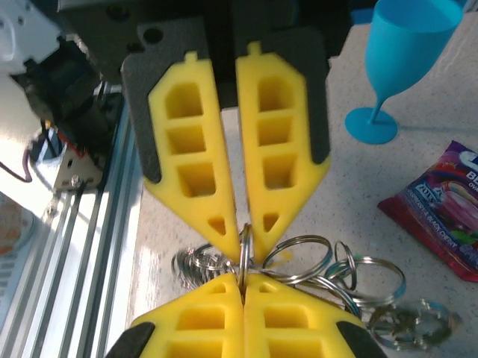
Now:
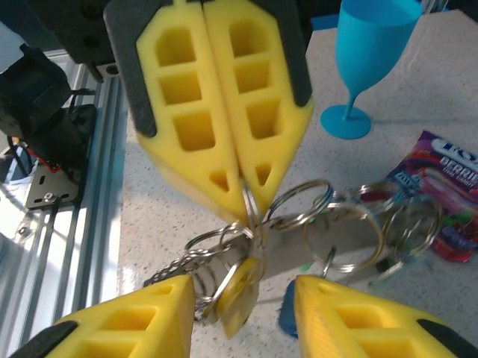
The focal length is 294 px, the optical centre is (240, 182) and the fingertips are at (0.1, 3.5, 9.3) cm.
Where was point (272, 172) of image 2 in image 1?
[278, 221]
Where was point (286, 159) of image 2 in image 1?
[295, 209]
